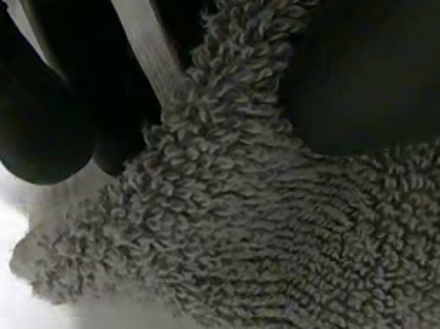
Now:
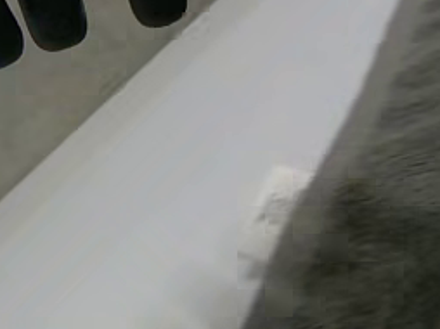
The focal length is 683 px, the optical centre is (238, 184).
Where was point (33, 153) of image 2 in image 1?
out of view
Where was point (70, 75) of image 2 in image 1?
out of view
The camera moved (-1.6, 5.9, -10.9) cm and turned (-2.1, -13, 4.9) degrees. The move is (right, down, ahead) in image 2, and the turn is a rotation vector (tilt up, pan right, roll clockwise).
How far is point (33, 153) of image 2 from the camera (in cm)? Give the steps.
Same point in image 1: out of view, so can't triangulate
Depth: about 70.0 cm
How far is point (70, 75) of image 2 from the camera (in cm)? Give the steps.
Same point in image 1: out of view, so can't triangulate
Depth: about 70.5 cm
